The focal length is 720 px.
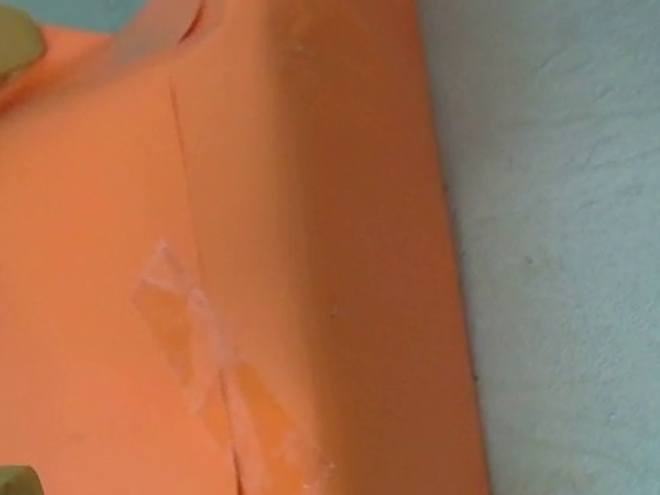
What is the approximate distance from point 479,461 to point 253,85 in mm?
111

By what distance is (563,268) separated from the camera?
0.178 m

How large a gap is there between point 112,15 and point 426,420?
20.7cm

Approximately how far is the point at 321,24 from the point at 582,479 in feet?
0.412

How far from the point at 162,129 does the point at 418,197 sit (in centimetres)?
6.3

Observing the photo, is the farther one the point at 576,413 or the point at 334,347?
the point at 576,413

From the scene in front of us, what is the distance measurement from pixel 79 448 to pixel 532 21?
0.154 metres

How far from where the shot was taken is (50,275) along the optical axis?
18.1 centimetres

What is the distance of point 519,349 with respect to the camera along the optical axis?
0.185 metres

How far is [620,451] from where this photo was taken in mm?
169

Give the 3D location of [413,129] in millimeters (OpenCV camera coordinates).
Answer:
(21, -30, 181)

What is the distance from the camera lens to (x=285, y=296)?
143 millimetres

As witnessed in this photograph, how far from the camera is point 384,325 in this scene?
15.9 cm

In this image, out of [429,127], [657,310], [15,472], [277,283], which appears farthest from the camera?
[429,127]

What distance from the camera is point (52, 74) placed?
228mm

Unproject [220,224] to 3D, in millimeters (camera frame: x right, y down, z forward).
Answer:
(-22, -5, 149)

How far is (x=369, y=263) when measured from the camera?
15.8 cm

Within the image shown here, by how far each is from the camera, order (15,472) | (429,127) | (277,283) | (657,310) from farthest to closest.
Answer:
(429,127), (657,310), (277,283), (15,472)

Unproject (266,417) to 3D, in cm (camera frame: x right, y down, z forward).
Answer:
(-1.2, 3.3, 14.4)

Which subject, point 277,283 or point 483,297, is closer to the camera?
point 277,283

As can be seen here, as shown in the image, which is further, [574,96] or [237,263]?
[574,96]

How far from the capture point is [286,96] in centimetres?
14.5

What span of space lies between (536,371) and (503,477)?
3.0 cm
